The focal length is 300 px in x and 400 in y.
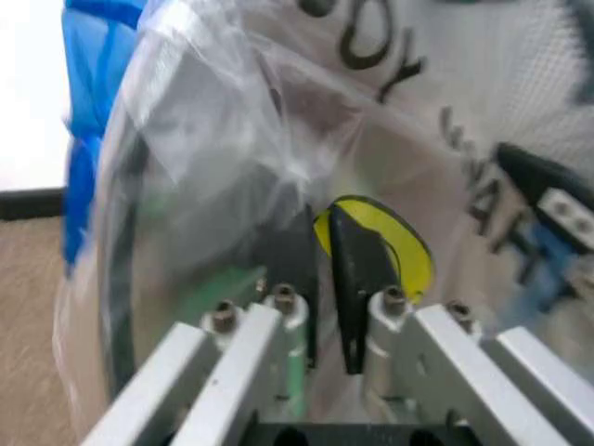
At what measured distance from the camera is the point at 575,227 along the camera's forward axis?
0.156 metres

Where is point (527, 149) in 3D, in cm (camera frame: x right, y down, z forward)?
(12.7, -3.2, 16.6)

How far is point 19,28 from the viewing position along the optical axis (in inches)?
14.42

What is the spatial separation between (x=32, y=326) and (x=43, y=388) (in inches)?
3.38

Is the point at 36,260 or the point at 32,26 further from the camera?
the point at 36,260

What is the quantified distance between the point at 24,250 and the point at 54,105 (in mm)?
218

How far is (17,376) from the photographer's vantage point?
16.57 inches

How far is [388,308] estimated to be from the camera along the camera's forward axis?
9.1cm

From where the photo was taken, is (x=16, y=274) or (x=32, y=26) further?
(x=16, y=274)

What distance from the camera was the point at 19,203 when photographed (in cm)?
51.6

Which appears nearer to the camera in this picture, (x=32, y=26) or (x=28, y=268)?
(x=32, y=26)

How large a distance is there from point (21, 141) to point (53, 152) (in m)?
0.038

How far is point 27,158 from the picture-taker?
47.1cm

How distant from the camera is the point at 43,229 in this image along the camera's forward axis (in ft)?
1.748

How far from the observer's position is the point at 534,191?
168 mm

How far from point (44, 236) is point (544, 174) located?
68.4cm

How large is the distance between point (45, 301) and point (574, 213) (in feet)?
2.086

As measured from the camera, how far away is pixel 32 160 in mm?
473

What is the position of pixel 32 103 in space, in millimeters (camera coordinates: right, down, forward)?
(-373, -130, 422)

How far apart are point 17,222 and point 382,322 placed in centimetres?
69.3

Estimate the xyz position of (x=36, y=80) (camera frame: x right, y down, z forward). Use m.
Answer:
(-0.352, -0.148, 0.404)
